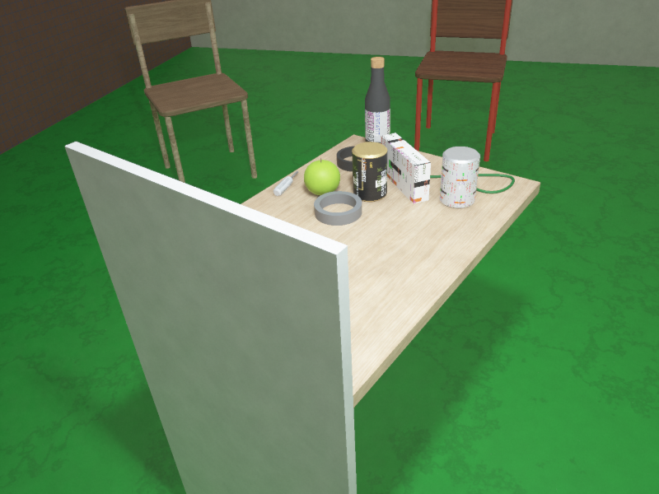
Say how far the surface at <267, 338> is from the can at <370, 171>. [m] Digits only.
0.50
Say how far the bottle at <376, 104> is from the box at <407, 168>. [m] Digits only.
0.22
Say how far the screwdriver at <283, 184> is from the surface at <524, 219>. [m] Digits only.
1.62
Say how far the surface at <408, 148> is from the surface at <459, 328>. [m] Digits only.
0.97
Say how far the surface at <396, 143> is from the surface at <222, 348>. [m] Digits only.
0.61
Check whether the distance from the camera to the bottle at <376, 104> is below 2 meters.
yes
Tell me the distance from the viewpoint to the can at <370, 171>. [m] Digits only.
1.15
